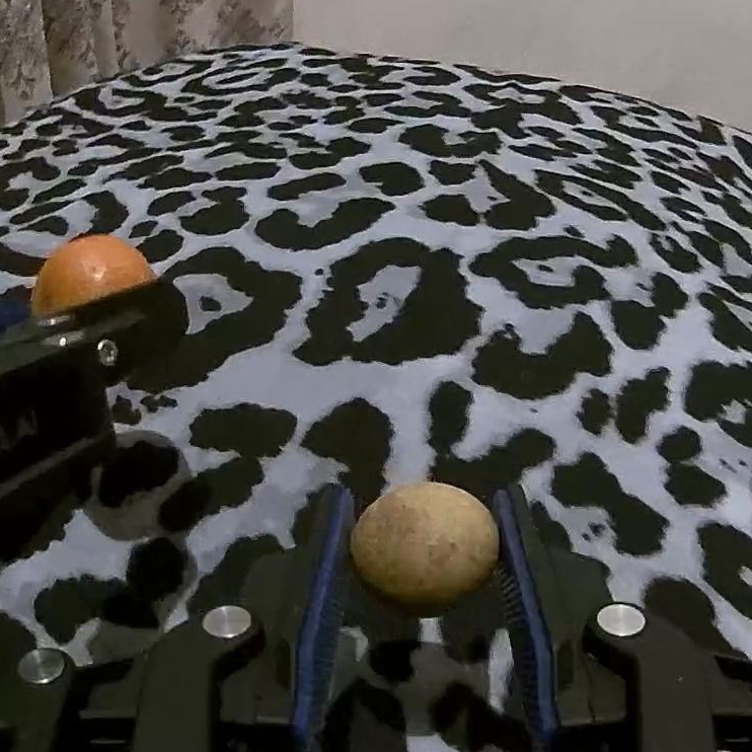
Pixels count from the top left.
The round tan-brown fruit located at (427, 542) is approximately 25 mm in width.
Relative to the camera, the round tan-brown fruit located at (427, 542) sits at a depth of 104 mm.
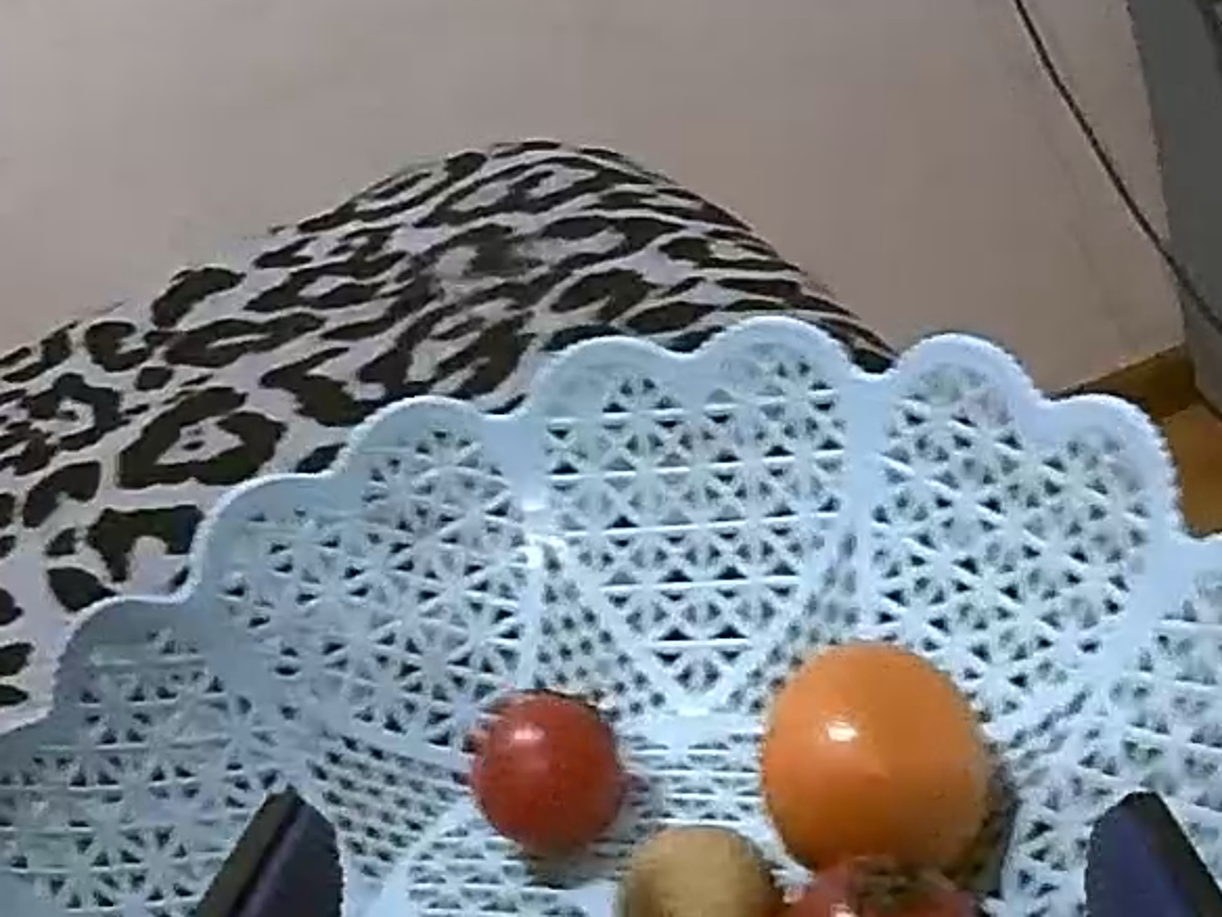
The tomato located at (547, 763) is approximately 28 mm in width.
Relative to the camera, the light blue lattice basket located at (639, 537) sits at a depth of 270 mm.
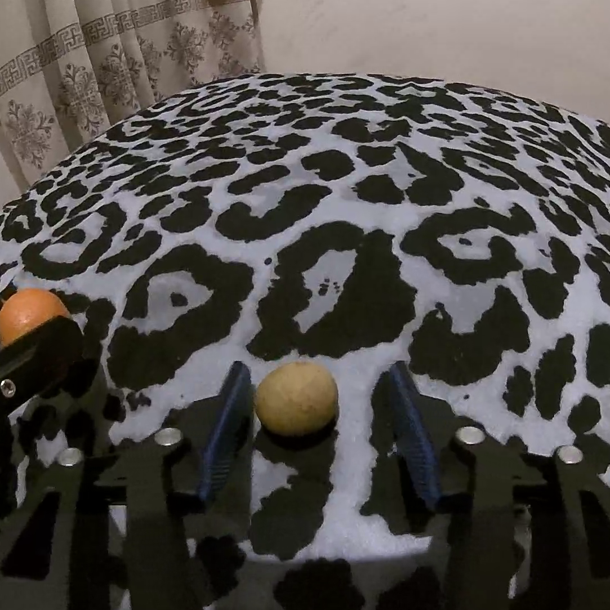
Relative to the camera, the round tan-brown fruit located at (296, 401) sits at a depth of 104 mm.
